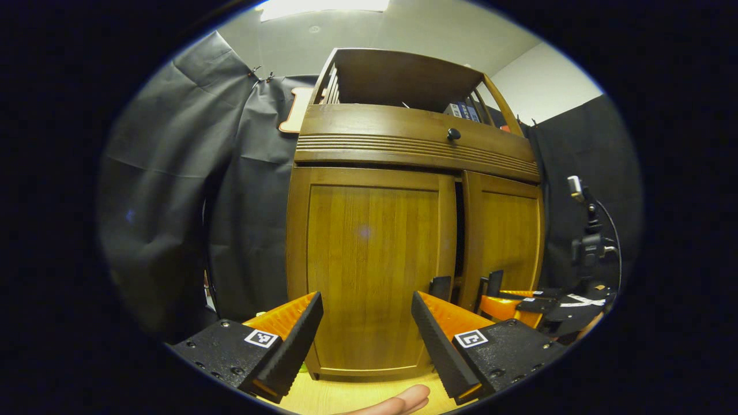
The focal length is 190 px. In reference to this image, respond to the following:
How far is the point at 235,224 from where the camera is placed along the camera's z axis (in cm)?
50.5

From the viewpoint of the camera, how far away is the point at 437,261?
258 millimetres

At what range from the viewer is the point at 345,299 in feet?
0.790

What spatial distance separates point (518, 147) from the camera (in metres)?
0.298

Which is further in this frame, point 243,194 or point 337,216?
point 243,194

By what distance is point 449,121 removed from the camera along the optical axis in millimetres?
293

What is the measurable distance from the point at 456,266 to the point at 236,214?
64.7cm

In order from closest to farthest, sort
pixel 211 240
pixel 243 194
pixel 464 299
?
pixel 464 299 → pixel 211 240 → pixel 243 194

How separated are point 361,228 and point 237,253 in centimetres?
52.0

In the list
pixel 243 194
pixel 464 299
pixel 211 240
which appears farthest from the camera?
pixel 243 194

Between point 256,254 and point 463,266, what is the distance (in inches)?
24.94

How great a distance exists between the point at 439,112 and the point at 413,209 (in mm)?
685

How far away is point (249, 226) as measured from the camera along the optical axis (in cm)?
54.9

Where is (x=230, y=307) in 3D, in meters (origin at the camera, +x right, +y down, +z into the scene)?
(-0.487, 0.388, 0.427)

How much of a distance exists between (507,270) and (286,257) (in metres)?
0.369

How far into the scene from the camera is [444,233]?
26.4 centimetres

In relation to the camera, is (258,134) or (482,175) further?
(258,134)

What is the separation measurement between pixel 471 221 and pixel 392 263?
0.140m

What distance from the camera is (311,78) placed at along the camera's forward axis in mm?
655

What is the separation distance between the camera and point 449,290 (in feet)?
0.726

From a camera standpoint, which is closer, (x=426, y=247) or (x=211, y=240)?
(x=426, y=247)

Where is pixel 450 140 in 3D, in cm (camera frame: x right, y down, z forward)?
(14.5, -14.1, 28.3)

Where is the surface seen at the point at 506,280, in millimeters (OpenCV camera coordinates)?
(255, 145, 247)
